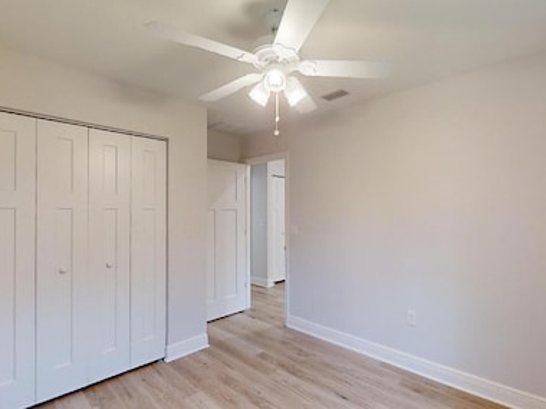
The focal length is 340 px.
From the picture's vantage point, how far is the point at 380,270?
2.86 metres

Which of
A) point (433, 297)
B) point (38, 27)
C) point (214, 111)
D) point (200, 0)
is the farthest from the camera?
point (214, 111)

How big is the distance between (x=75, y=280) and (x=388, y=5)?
2.60 meters

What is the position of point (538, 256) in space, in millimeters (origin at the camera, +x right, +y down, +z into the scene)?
(1651, 321, 1970)

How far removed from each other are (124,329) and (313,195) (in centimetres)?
202

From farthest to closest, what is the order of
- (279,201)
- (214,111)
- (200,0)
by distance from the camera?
1. (279,201)
2. (214,111)
3. (200,0)

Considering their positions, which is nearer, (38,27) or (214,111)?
(38,27)

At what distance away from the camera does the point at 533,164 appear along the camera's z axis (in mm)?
1992

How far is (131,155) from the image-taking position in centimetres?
279

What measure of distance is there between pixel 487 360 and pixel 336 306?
4.41ft

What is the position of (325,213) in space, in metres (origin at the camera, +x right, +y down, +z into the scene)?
(0.54, 0.09, 3.35)

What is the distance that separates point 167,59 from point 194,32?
450 mm

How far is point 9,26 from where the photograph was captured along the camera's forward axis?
6.51 ft

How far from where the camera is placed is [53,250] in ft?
7.97

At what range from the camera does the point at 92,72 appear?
2.57 metres

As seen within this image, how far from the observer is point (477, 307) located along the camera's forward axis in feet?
7.33

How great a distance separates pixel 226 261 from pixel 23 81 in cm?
262

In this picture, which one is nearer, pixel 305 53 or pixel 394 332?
pixel 305 53

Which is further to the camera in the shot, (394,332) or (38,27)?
(394,332)

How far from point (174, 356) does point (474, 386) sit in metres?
2.35

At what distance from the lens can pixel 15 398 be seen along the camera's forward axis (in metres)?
2.26

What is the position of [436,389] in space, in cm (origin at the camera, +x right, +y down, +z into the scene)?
(118, 133, 233)

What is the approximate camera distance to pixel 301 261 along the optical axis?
360 centimetres
